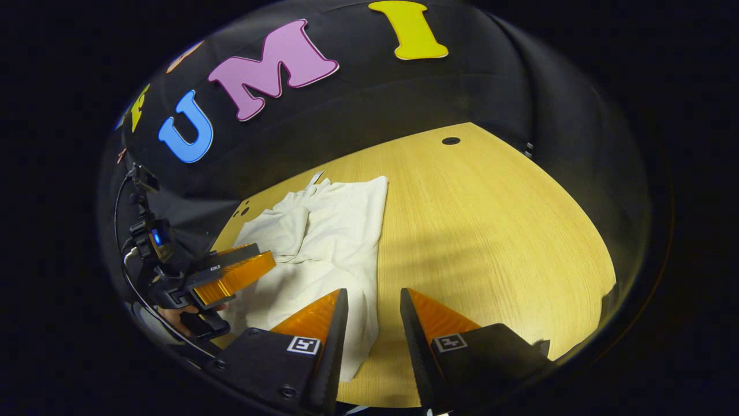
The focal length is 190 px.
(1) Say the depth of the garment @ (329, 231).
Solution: Approx. 34.0 cm.
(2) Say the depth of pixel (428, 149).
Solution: Approx. 49.0 cm.
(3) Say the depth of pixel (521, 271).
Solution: Approx. 16.8 cm.
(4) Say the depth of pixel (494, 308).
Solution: Approx. 15.3 cm.
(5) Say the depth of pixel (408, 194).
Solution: Approx. 37.3 cm.
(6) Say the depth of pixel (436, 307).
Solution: Approx. 10.6 cm.
